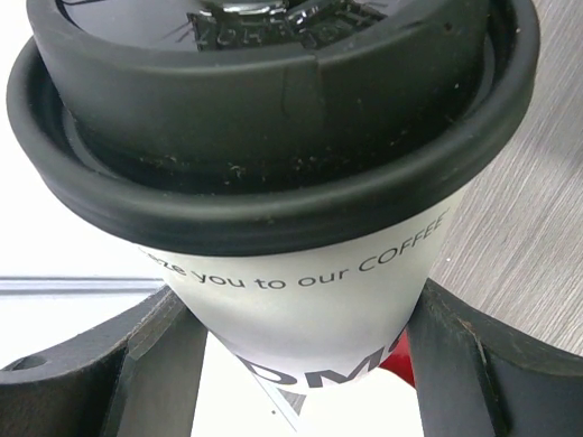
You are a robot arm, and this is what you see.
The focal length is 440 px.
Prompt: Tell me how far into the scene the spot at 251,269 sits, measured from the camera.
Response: 6.0 cm

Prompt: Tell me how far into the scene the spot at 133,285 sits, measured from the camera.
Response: 78.1 cm

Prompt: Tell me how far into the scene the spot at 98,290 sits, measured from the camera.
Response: 73.4 cm

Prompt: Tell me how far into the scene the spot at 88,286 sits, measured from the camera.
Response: 72.4 cm

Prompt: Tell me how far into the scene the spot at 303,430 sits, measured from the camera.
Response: 51.5 cm

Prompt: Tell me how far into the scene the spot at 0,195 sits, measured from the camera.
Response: 60.2 cm

